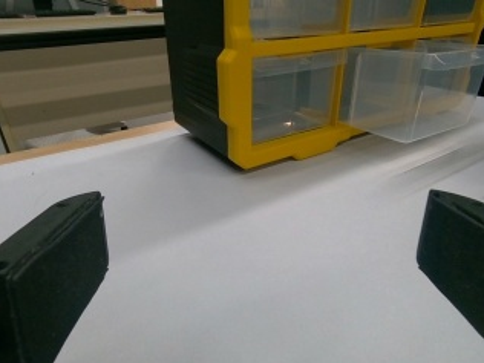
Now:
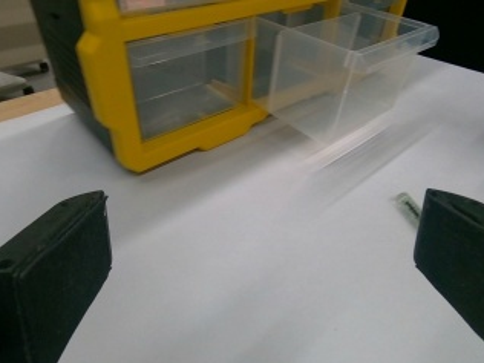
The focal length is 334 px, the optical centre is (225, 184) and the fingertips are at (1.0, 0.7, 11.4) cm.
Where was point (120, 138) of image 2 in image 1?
[236, 136]
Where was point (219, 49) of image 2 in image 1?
[311, 77]
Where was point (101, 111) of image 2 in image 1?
[226, 111]
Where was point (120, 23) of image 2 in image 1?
[251, 43]
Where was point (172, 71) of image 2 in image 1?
[271, 98]
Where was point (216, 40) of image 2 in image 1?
[315, 63]
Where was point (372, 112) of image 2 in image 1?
[449, 126]
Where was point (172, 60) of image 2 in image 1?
[281, 76]
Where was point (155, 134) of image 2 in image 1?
[259, 140]
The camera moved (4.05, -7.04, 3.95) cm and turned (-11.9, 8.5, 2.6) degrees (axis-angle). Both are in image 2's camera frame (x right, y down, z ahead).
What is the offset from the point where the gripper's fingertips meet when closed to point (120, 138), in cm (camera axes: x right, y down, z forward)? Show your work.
Match in image 1: (236, 136)
Lens distortion: small
Corrected for the turn = (236, 136) rotated by (11.9, -8.5, -2.6) degrees = (181, 62)
Parallax in y = 62 - 138 = -76 px
Pixels from centre = 62 - 184 = -122 px
Depth = (focal length · move down - pixels from centre · move ahead) / parallax = (334 · (-7.04) - (-122) · 3.95) / (-76) = (-2351.36 - (-481.9)) / (-76) = -1869.46 / (-76) = 24.6 cm
Right of the camera = (x - centre x) · depth / focal length = (120 - 225) · 24.6 / 334 = -7.7 cm
Down from the camera = (y - centre y) · depth / focal length = (138 - 184) · 24.6 / 334 = -3.4 cm
From the fingertips = (right, down, depth) - fingertips = (-7.7, -3.4, 24.6) - (1.0, 0.7, 11.4) = (-8.7, -4.1, 13.2) cm
Is that point where the fingertips would close? no
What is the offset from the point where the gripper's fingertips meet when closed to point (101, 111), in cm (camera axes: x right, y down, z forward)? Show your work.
Match in image 1: (226, 111)
Lens distortion: small
Corrected for the turn = (226, 111) rotated by (11.9, -8.5, -2.6) degrees = (169, 33)
Parallax in y = 33 - 111 = -78 px
Pixels from centre = 33 - 184 = -151 px
Depth = (focal length · move down - pixels from centre · move ahead) / parallax = (334 · (-7.04) - (-151) · 3.95) / (-78) = (-2351.36 - (-596.45)) / (-78) = -1754.91 / (-78) = 22.5 cm
Right of the camera = (x - centre x) · depth / focal length = (101 - 225) · 22.5 / 334 = -8.4 cm
Down from the camera = (y - centre y) · depth / focal length = (111 - 184) · 22.5 / 334 = -4.9 cm
From the fingertips = (right, down, depth) - fingertips = (-8.4, -4.9, 22.5) - (1.0, 0.7, 11.4) = (-9.4, -5.6, 11.1) cm
Is that point where the fingertips would close? no
